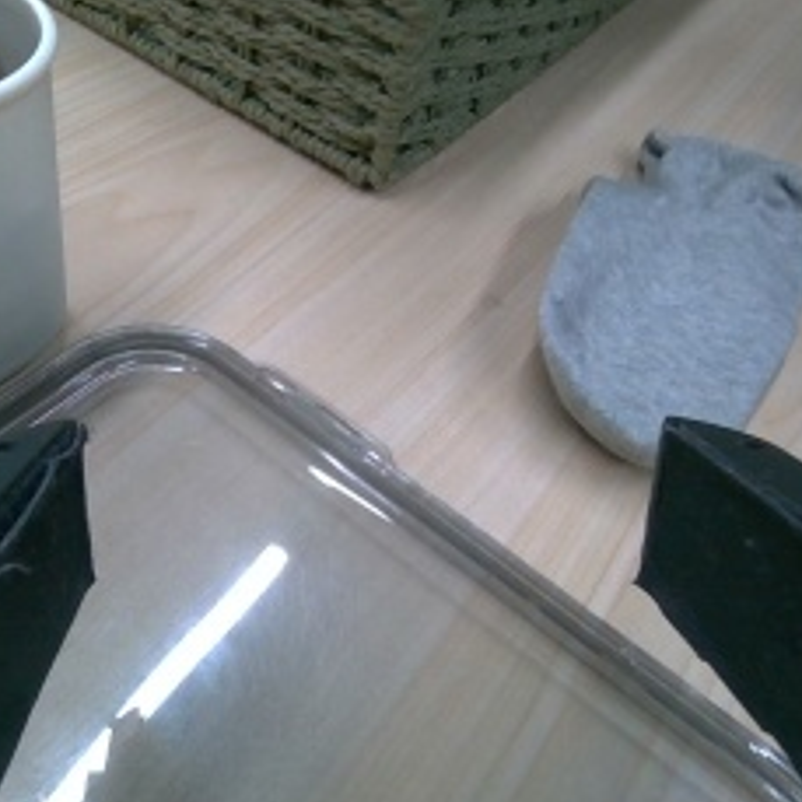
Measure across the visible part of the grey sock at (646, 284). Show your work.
Actual size ~ 7.3 cm
Edges: (561, 246), (791, 351)
Size in the image = sqrt((791 - 561)**2 + (351 - 246)**2) = 253 px
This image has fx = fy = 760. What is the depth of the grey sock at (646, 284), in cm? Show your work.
Depth = focal length * actual size / size in the image = 760 * 7.3 / 253 = 21.9 cm
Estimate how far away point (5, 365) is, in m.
0.175
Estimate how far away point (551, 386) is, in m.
0.205
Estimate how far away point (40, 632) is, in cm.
8.0
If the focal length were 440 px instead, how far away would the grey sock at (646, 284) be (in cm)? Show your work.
Depth = focal length * actual size / size in the image = 440 * 7.3 / 253 = 12.7 cm
